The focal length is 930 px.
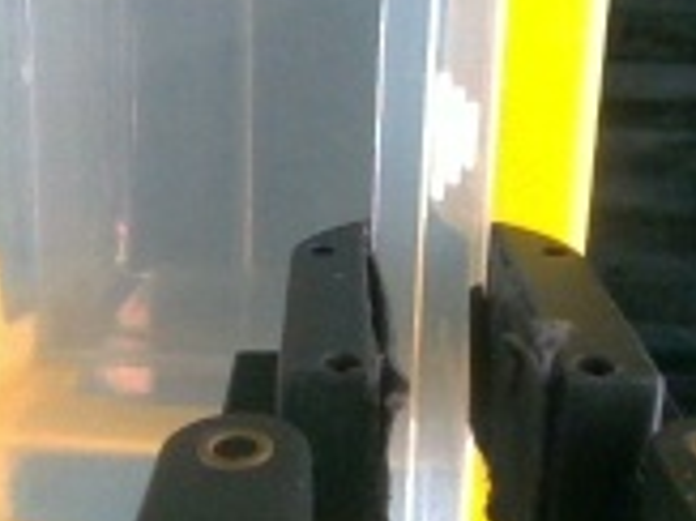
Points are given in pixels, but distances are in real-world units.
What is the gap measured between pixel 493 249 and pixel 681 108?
1.980 m

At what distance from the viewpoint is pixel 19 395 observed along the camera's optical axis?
171 mm

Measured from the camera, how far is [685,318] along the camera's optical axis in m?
2.044

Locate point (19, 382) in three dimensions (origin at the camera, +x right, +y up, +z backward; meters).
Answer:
(-0.062, -0.023, -0.174)

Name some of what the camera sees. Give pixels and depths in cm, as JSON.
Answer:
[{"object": "drawer", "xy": [416, 66], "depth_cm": 10.3}]

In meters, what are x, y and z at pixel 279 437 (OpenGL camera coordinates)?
(-0.005, -0.014, -0.073)

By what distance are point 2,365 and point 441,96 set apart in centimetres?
10.7

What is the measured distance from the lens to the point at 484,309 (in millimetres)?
105

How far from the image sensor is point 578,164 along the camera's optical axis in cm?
13.7

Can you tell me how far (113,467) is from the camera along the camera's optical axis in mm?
161

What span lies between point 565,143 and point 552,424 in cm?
6.5

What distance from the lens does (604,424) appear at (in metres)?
0.079

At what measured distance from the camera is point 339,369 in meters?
0.083

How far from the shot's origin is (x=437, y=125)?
0.344 feet
